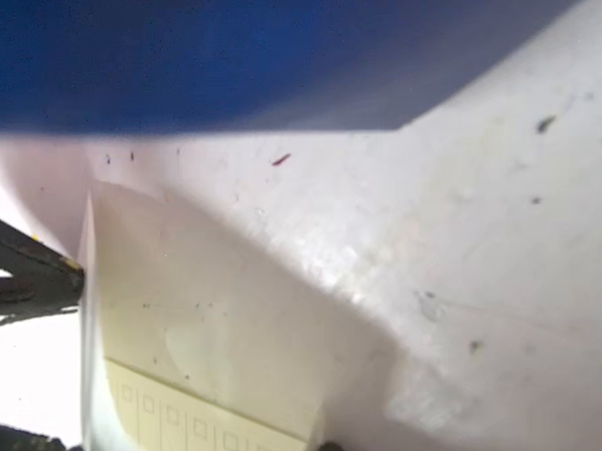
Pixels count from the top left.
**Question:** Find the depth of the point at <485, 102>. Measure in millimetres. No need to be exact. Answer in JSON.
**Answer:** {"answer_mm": 79}

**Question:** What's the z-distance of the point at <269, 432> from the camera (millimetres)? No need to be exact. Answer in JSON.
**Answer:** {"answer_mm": 111}

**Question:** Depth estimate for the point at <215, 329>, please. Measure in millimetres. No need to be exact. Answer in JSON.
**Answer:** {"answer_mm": 115}

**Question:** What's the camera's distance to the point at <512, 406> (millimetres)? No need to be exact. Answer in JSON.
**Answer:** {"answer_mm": 86}

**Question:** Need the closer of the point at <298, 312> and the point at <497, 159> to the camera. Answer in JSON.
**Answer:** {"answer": "point at <497, 159>"}

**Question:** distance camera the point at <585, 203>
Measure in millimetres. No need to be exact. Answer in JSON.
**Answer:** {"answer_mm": 75}

